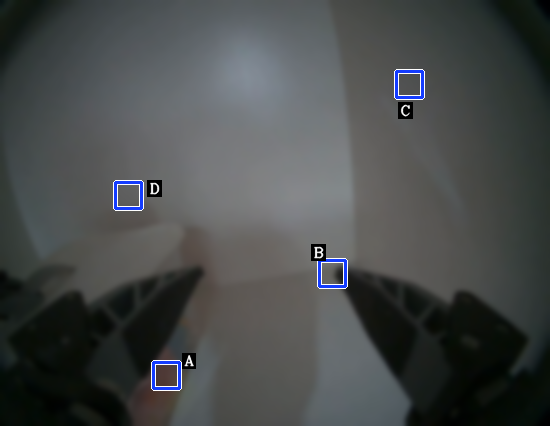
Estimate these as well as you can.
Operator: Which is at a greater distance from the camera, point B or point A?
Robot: Point B.
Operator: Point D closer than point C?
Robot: No.
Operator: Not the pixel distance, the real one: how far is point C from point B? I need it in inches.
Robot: Roughly 17.3 in.
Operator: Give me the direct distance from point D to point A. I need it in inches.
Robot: Roughly 15.6 in.
